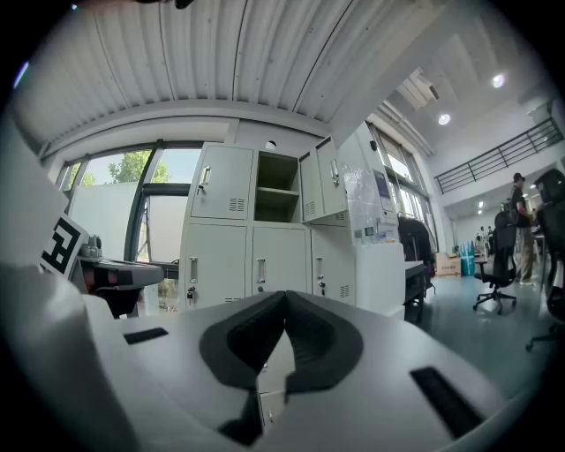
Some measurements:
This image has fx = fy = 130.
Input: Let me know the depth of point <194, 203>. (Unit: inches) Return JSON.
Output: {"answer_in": 21.6}
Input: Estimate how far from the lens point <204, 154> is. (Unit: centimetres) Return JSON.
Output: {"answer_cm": 60.6}
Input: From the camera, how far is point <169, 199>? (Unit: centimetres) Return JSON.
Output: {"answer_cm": 114.6}
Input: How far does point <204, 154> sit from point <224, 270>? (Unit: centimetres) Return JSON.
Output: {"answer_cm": 61.1}
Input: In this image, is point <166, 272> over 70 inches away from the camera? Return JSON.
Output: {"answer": false}
